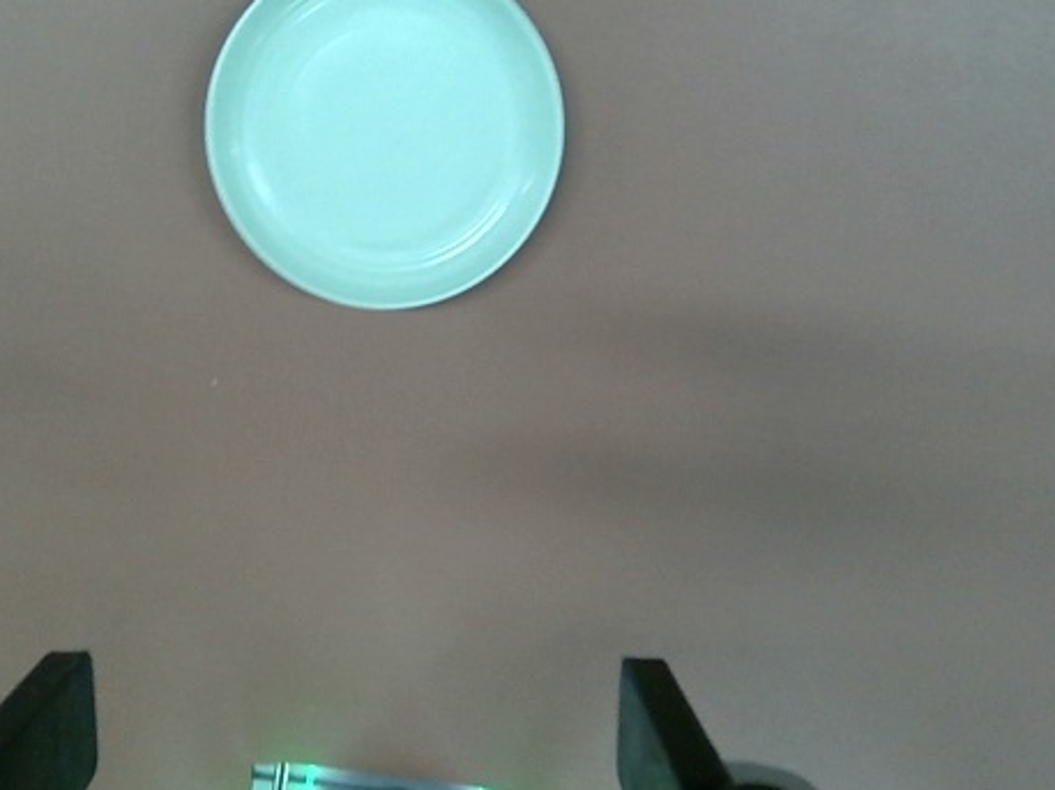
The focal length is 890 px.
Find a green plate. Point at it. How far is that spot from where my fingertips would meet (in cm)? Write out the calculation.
Where the fingertips would meet: at (366, 678), depth ~ 16.4 cm
Green plate: at (385, 102), depth ~ 51.1 cm
Forward = object depth - fingertip depth = 51.1 - 16.4 = 34.7 cm
Right of the fingertips ~ -1.2 cm
Down from the fingertips ~ -20.4 cm
Straight-line distance = sqrt(forward**2 + right**2 + down**2) = sqrt(34.7**2 + (-1.2)**2 + (-20.4)**2) = 40.3 cm
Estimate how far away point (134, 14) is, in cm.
50.1
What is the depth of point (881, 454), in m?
0.586
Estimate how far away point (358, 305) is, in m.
0.528
